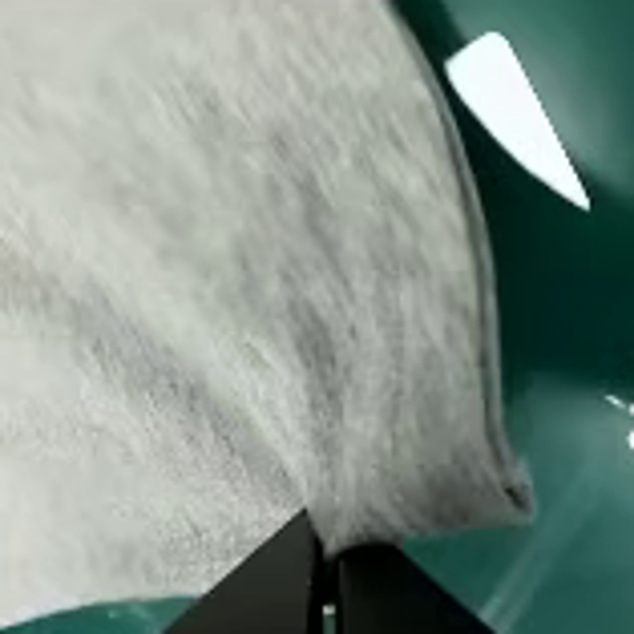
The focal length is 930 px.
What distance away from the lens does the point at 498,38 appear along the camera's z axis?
0.163 m

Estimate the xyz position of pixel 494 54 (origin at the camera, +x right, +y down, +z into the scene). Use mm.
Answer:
(30, -45, 164)

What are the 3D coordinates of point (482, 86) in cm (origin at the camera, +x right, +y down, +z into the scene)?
(2.9, -4.0, 16.7)

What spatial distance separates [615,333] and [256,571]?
0.270 ft

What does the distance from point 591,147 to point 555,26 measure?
2.1 cm

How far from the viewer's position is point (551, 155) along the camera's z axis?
165 mm

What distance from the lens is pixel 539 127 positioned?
0.539 ft

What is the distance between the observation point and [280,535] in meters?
0.148

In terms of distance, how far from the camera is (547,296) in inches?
6.92

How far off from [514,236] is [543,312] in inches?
0.62

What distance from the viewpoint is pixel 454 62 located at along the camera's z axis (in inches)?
6.59

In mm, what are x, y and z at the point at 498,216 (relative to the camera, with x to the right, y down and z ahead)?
(33, -18, 174)

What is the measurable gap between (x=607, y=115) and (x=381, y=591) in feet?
0.286

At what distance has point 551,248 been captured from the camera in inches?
6.77

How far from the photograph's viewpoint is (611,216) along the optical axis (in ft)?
0.539

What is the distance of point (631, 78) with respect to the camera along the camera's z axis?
0.154 metres
